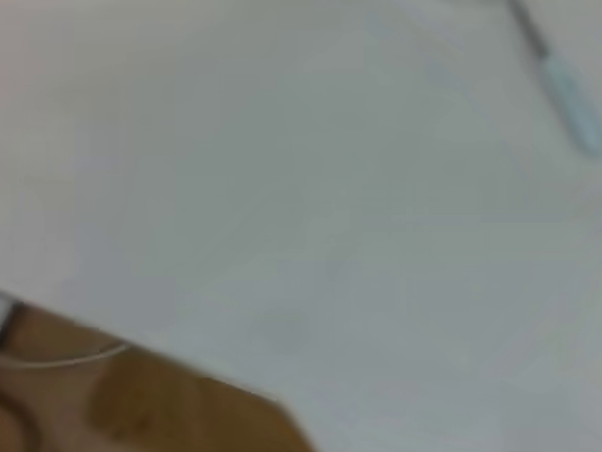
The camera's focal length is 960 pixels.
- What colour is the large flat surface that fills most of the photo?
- The large flat surface is a pale grey or white.
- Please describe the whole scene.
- The photo is blurry and mostly shows a pale, flat surface like a tabletop. A thin utensil-like object with a pale blue handle is in the top right corner. Past the surface's edge at the lower left there is a brown area with a thin pale line like a cable.
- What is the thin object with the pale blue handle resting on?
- The pale grey surface
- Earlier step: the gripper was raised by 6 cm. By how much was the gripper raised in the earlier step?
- 6 cm
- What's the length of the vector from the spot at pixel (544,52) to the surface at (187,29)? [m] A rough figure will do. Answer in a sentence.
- They're about 0.21 m apart.
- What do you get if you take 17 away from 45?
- Taking 17 away from 45 leaves 28.
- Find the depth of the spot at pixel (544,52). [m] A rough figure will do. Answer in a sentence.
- The camera is 0.54 m from the spot at pixel (544,52).
